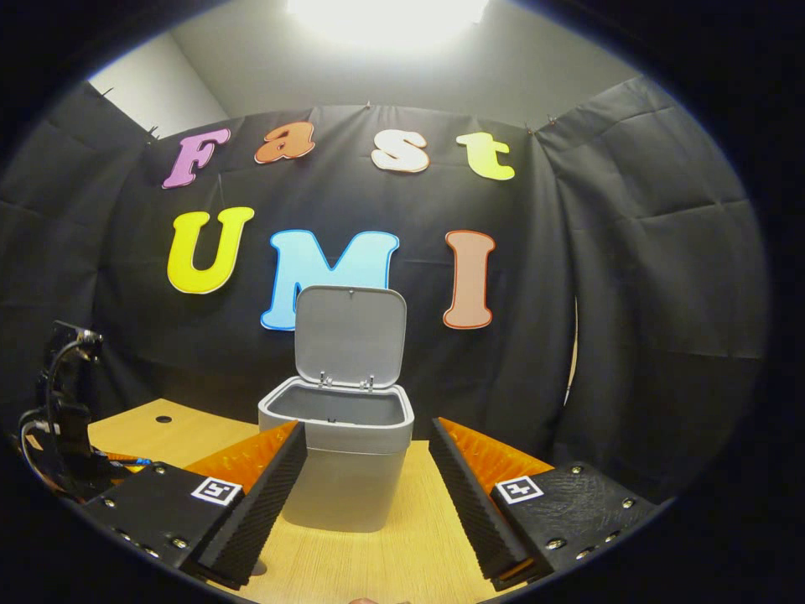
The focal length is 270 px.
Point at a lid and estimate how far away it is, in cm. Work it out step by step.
Position in the image: (349, 317)
Edge pixels: (295, 334), (403, 339)
Size in pixels = √((403 − 295)² + (339 − 334)²) = 108 px
Actual size ≈ 19.1 cm
Distance from the camera = focal length × actual size ÷ size in pixels = 270 × 19.1 ÷ 108 = 47.8 cm
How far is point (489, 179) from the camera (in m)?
0.700
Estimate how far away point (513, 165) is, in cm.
70.2
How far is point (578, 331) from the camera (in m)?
0.598
